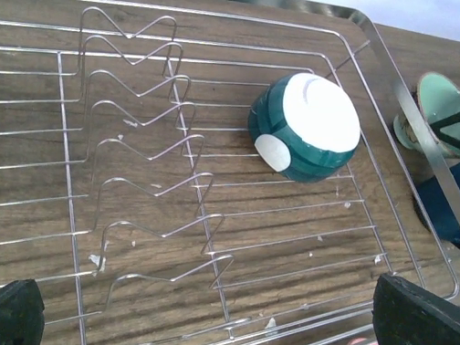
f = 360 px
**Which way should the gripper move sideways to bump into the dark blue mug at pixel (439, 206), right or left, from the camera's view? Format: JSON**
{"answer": "right"}

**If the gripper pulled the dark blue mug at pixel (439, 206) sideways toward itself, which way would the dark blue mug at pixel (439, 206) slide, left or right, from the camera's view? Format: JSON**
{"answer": "left"}

